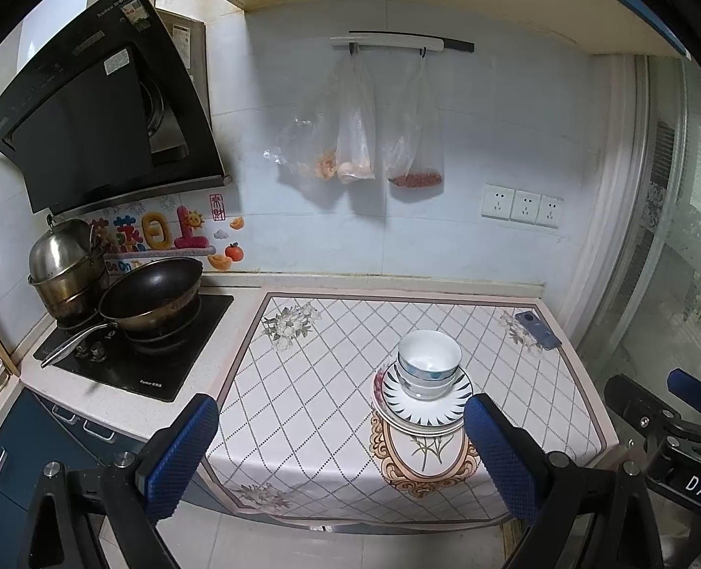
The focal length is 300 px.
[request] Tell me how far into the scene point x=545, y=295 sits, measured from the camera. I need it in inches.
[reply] 33
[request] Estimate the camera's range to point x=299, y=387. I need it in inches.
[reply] 22
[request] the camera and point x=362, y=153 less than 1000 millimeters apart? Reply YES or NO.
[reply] YES
